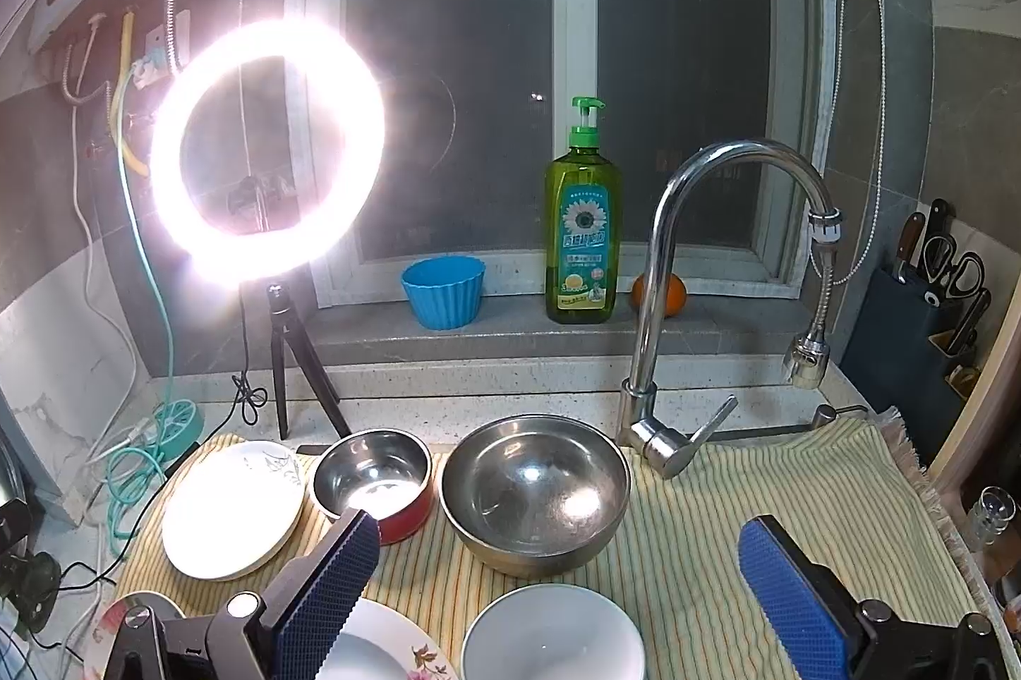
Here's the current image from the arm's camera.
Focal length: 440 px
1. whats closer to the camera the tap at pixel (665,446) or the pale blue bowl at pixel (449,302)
The tap
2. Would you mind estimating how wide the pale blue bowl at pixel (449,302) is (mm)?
~93 mm
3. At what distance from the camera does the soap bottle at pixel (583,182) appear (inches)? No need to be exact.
~17 in
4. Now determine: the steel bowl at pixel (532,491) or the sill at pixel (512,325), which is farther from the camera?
The sill
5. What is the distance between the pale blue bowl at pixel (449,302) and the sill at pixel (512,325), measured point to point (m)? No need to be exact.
~0.09 m
